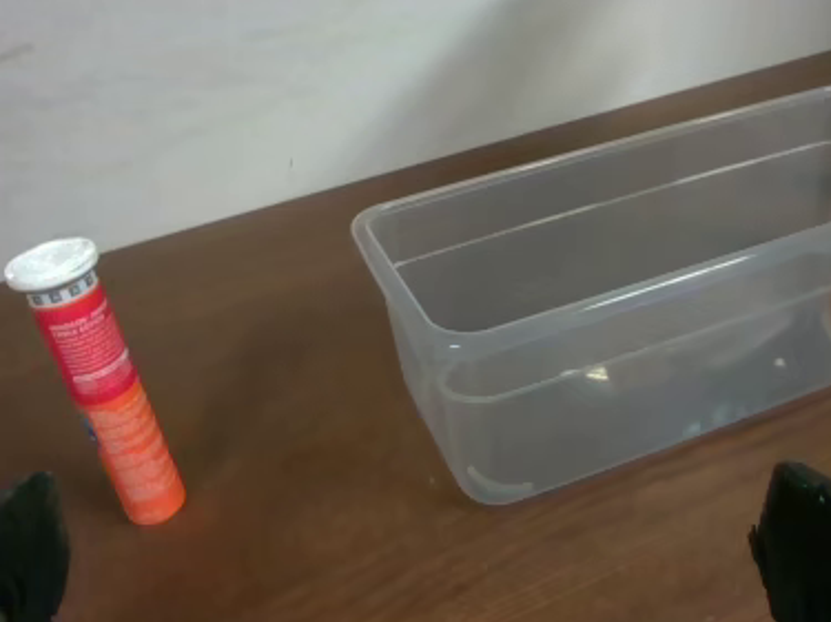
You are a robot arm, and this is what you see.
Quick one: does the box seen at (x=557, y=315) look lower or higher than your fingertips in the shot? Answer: higher
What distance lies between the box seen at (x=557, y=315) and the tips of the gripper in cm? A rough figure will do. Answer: ~18 centimeters
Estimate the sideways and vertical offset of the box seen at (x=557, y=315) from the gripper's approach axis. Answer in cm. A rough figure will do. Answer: 5 centimeters right; 7 centimeters down
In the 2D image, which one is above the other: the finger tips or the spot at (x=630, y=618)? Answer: the finger tips
